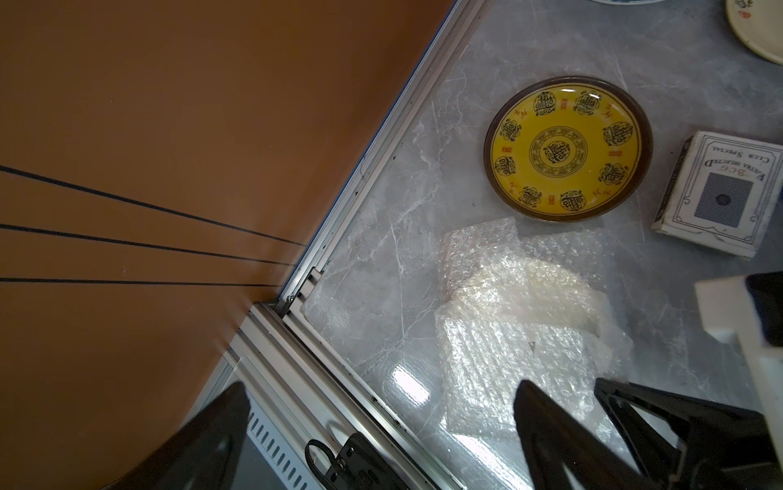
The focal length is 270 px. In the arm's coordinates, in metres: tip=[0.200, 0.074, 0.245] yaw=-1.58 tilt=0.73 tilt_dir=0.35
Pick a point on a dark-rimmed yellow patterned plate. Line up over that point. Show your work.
Dark-rimmed yellow patterned plate: at (568, 148)
Going straight down, the gripper lands at: (438, 337)
Gap right in the image ≈ 0.139 m
Gap up in the image ≈ 0.179 m
Image right, in the arm's axes = (cos(yaw), sin(yaw)) = (cos(-1.58), sin(-1.58)) = (-0.009, -1.000)
Image up, in the arm's axes = (-sin(yaw), cos(yaw)) = (1.000, -0.009)
Move = gap right · image right + gap up · image up = 0.139 · (-0.009, -1.000) + 0.179 · (1.000, -0.009) = (0.178, -0.141) m
Target = tip + move = (0.200, 0.074) + (0.178, -0.141) = (0.378, -0.067) m
Distance to move = √(0.178² + (-0.141)²) = 0.227 m
Lined up to begin with (within 0.02 m)? 0.227 ≥ 0.02, so no
